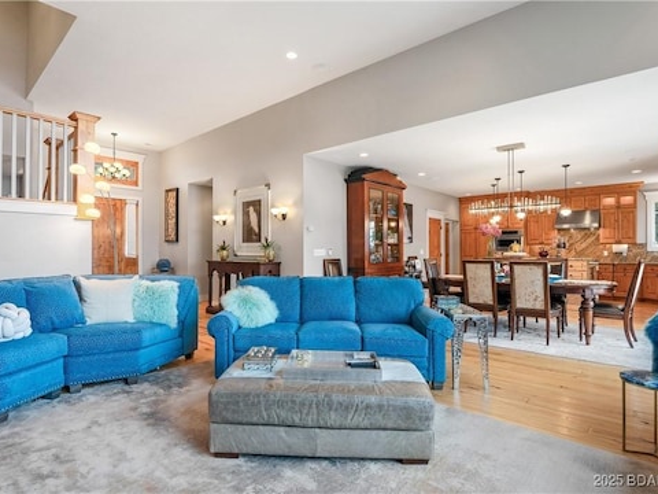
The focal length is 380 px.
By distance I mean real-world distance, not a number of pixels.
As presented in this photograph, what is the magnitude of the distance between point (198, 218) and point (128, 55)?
392 centimetres

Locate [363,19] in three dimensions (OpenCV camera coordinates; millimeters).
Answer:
(338, -2235, 3794)

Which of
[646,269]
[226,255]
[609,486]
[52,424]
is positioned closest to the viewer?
[609,486]

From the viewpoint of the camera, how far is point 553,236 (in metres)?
9.56

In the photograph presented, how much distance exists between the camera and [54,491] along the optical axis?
1.75m

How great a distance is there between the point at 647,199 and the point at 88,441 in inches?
426

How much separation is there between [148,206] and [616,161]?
8.70 m

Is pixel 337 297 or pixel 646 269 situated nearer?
pixel 337 297

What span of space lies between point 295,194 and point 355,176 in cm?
120

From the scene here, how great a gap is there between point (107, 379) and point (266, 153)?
420 cm

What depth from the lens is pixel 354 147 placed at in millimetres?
5414

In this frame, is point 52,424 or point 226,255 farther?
point 226,255

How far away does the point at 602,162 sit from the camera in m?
6.53

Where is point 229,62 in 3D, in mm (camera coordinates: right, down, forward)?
(-1200, -2213, 4579)

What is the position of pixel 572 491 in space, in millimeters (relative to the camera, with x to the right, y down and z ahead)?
(1128, 1138, 1816)

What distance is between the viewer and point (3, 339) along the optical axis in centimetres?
269

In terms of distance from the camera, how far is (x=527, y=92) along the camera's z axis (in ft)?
12.0

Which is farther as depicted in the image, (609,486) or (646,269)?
(646,269)

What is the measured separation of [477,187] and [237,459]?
860cm

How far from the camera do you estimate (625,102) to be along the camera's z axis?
3.79m

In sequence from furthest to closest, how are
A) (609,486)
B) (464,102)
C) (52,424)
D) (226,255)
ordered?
1. (226,255)
2. (464,102)
3. (52,424)
4. (609,486)

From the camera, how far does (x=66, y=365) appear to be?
116 inches

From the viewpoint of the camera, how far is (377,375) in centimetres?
225
